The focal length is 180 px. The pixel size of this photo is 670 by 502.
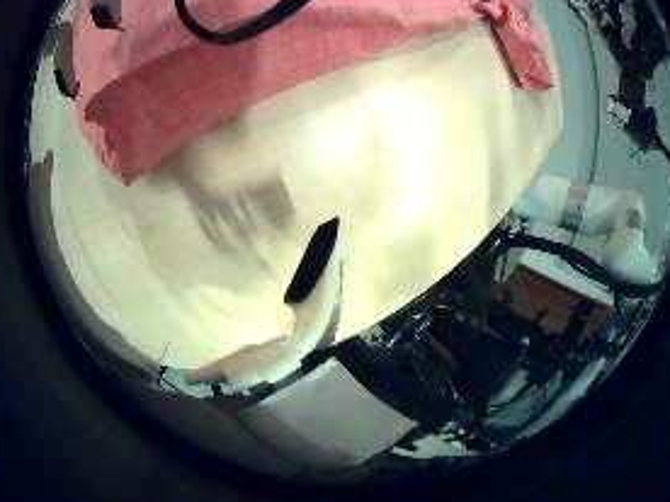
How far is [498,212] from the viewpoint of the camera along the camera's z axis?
201 mm

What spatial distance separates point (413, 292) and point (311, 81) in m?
0.22

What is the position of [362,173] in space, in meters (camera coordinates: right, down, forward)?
(0.017, -0.046, 0.106)

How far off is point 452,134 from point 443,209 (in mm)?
68

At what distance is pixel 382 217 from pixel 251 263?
9.4cm

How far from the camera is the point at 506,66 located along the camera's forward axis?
7.5 cm

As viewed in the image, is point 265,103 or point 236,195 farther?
point 236,195

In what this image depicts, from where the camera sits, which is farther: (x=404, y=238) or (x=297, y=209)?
(x=404, y=238)

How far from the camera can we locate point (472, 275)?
34.1cm

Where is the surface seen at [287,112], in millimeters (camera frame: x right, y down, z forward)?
(-27, -66, 73)

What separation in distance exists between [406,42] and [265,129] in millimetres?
108

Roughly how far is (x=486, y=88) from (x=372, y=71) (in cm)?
13.5

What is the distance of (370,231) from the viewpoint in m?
0.14

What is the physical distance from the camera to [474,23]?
4.2 centimetres

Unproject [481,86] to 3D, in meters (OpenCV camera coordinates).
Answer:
(0.139, -0.131, 0.086)

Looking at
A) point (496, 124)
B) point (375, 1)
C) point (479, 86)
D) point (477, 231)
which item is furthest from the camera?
point (477, 231)

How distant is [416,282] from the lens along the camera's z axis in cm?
19.9

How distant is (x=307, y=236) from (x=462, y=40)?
20.4 centimetres

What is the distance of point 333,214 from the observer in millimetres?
118

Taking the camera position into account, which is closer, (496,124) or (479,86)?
(479,86)

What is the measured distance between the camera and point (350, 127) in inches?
3.38

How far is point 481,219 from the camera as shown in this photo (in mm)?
189

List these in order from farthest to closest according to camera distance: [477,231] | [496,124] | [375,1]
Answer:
[477,231], [496,124], [375,1]
